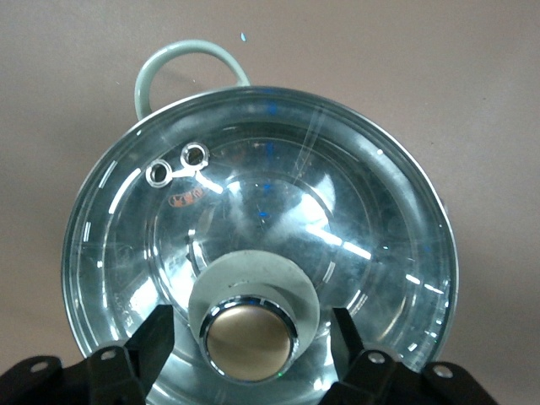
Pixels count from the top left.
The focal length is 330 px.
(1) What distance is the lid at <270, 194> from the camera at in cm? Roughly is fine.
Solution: Approx. 24 cm.
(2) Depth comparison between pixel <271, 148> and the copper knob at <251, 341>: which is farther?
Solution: Pixel <271, 148>.
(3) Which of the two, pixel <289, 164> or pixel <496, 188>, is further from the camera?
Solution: Pixel <496, 188>.
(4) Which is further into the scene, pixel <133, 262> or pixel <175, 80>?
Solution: Pixel <175, 80>.
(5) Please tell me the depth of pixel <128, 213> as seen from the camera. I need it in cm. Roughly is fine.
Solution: Approx. 21 cm.
